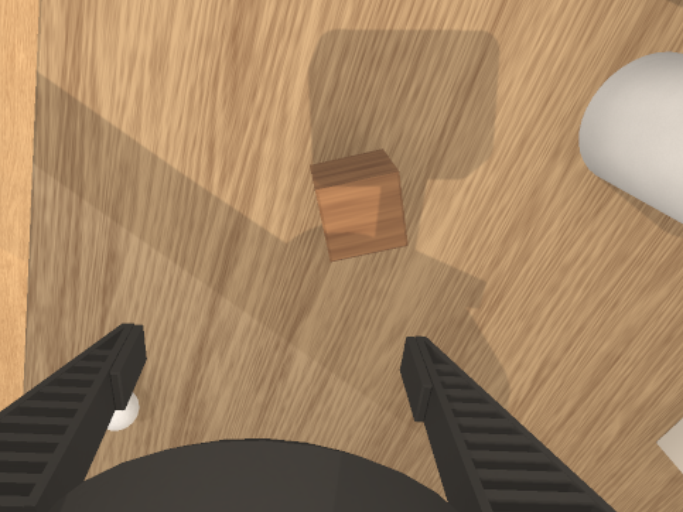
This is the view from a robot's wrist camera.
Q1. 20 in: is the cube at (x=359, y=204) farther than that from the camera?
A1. no

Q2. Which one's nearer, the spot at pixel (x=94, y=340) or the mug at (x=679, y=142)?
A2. mug at (x=679, y=142)

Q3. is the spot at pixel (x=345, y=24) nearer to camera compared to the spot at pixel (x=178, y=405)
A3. yes

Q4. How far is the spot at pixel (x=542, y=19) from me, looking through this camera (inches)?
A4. 9.1

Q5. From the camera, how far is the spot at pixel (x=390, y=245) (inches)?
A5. 9.2

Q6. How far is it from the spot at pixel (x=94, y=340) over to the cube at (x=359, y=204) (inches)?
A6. 7.4

